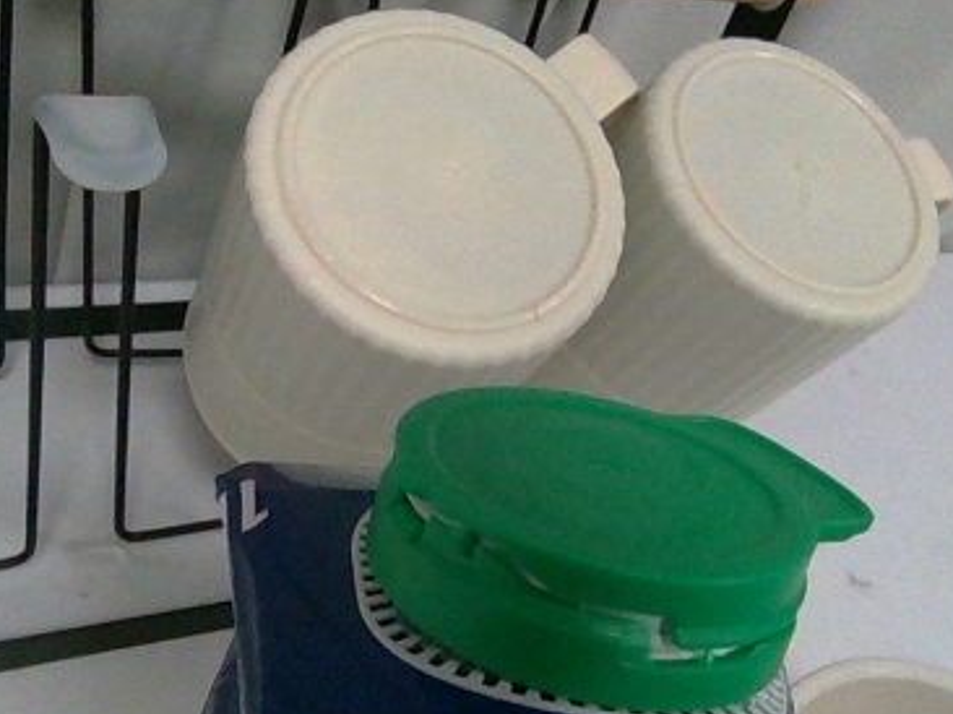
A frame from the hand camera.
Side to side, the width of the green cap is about 3.0 cm.
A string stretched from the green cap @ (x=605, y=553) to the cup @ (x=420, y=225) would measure 12.7 cm.
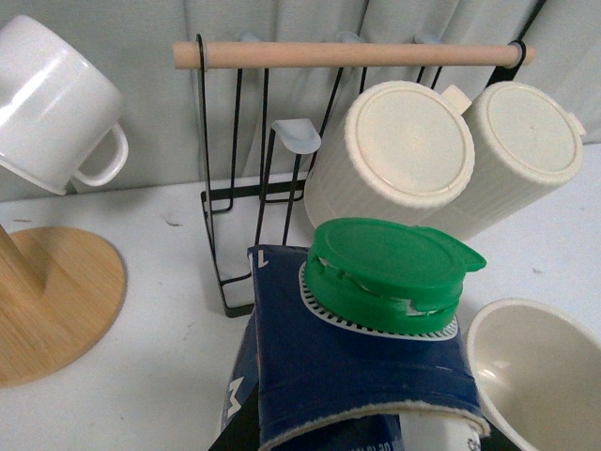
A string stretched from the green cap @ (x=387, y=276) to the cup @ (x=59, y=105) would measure 19.3 cm.
